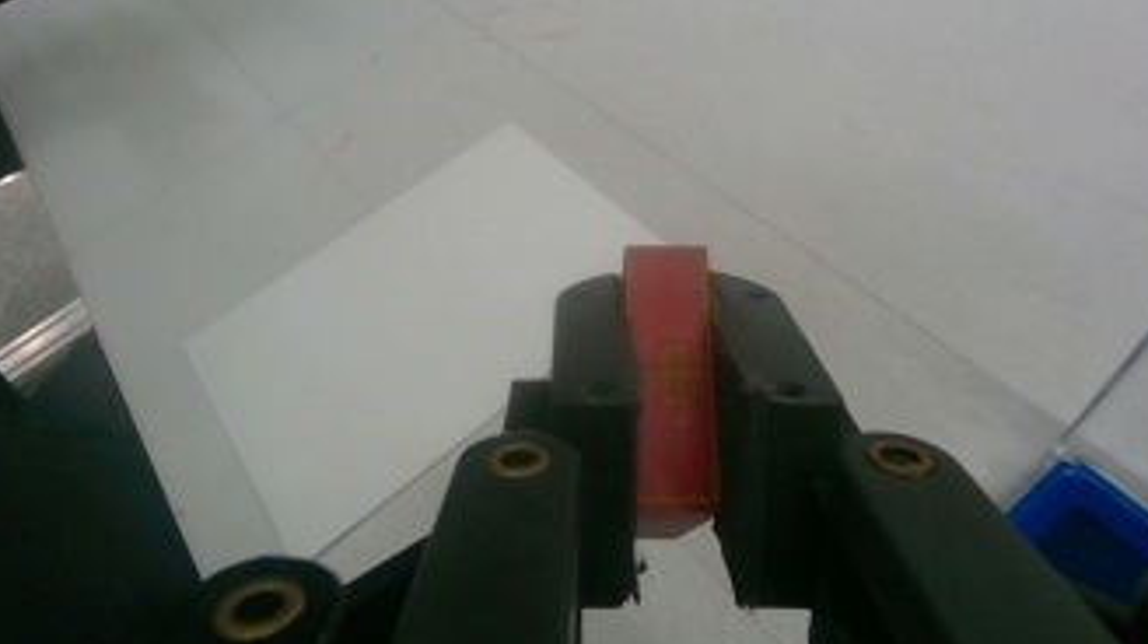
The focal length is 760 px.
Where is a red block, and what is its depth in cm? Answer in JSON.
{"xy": [663, 271], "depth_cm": 10.6}
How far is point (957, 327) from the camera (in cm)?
21.6
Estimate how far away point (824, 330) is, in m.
0.224
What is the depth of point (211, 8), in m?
0.402
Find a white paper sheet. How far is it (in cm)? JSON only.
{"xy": [362, 362], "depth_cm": 25.0}
